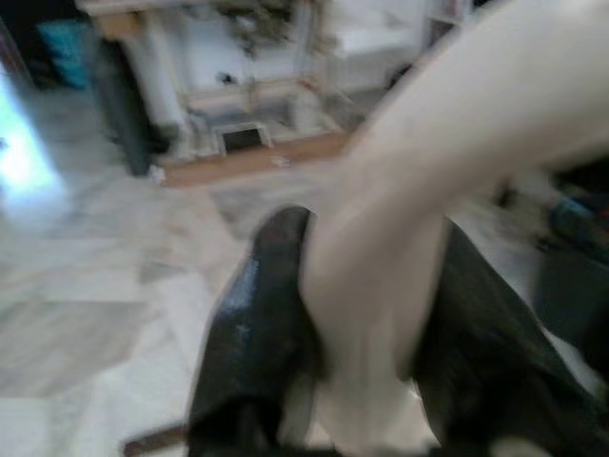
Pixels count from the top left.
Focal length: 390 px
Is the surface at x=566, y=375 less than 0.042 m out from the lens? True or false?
false
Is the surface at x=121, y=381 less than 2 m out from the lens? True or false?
true
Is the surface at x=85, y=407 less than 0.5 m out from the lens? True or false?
false
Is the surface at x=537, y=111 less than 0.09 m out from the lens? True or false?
true
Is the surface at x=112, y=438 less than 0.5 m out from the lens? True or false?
false
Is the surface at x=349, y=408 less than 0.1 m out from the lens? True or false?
true
